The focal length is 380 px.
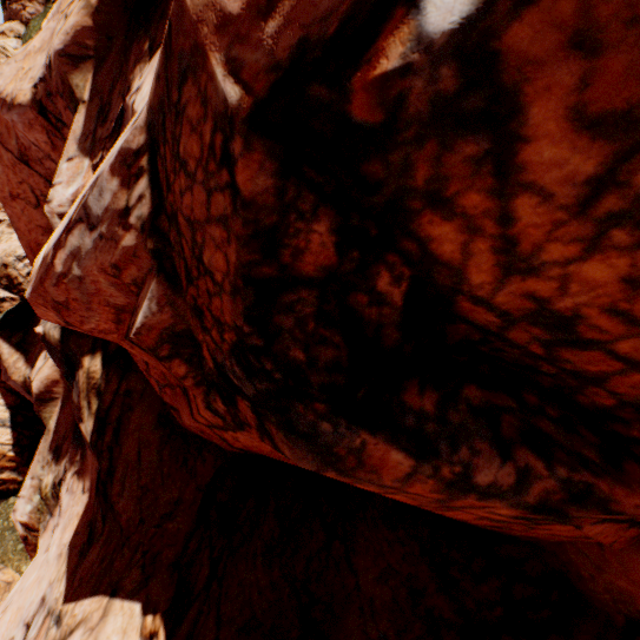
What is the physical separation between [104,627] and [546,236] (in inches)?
469

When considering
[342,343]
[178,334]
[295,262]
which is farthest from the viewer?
[178,334]

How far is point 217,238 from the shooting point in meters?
4.04

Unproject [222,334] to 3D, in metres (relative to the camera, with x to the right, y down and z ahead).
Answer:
(-1.32, 0.18, 4.99)

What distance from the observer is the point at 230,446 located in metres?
9.08

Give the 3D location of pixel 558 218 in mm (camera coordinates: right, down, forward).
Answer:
(1681, -726, 2711)

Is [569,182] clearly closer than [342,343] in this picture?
Yes

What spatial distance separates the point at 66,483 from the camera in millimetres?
15943

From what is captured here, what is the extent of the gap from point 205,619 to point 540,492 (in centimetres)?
698

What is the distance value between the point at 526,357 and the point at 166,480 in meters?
10.0

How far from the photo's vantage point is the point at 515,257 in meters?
3.11

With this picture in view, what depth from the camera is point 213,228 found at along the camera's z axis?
4009 millimetres

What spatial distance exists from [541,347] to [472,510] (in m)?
2.61

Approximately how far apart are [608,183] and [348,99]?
1.75 meters

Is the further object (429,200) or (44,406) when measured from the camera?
(44,406)

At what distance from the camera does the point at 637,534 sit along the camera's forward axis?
5144 millimetres

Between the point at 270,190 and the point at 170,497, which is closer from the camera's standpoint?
the point at 270,190

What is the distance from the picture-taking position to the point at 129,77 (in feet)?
35.3

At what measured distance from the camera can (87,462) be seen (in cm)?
1445

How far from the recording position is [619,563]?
545 cm

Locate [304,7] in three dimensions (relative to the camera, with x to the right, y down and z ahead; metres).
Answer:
(-0.12, -2.37, 2.75)

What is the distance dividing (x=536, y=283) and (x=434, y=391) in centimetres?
187

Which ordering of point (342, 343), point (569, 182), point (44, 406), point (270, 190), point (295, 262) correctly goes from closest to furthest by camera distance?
point (569, 182), point (270, 190), point (295, 262), point (342, 343), point (44, 406)
